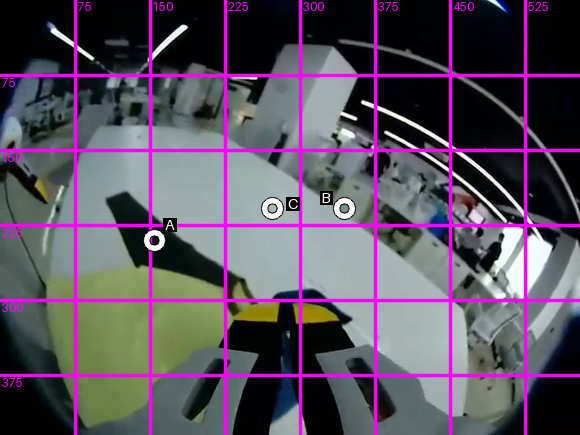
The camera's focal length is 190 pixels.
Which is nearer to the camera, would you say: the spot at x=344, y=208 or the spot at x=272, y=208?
the spot at x=272, y=208
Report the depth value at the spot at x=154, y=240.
1.2 ft
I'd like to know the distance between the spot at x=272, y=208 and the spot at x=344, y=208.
5.9 ft
